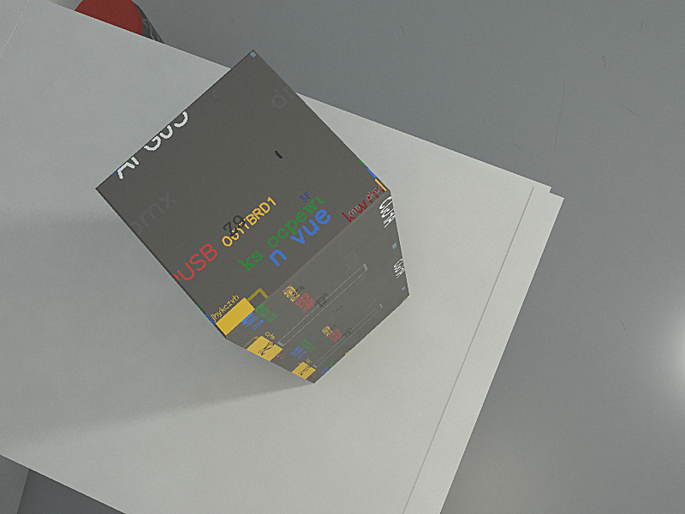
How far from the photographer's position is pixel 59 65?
1.823ft

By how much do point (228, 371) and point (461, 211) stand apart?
15.8 centimetres

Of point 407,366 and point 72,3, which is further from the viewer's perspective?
point 72,3

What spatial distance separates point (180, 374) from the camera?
51.0 centimetres

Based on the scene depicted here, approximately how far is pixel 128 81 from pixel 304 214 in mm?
292

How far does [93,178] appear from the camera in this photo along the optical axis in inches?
21.21

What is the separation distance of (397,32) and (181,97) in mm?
384

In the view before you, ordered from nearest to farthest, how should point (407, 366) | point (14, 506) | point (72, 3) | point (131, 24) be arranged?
point (407, 366)
point (131, 24)
point (14, 506)
point (72, 3)

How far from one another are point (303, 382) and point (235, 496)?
0.232ft

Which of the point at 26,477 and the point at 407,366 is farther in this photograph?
the point at 26,477

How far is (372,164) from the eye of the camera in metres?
0.523

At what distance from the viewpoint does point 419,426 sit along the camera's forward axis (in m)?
0.491

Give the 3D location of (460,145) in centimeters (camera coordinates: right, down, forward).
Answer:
(10.9, -10.3, 84.8)

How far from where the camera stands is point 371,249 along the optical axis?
1.128 ft

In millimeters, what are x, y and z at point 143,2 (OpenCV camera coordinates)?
(-197, -252, 910)

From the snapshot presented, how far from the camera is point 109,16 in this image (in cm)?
75.6

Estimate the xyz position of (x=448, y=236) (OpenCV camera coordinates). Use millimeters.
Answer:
(59, -12, 511)

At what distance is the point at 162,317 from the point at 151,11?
486mm

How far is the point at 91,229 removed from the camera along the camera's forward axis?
0.533m

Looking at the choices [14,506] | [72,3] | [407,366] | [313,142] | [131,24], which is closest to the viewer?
[313,142]

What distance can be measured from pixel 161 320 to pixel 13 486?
37.6 centimetres

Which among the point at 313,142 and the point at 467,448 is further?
the point at 467,448

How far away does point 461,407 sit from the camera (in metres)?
0.491
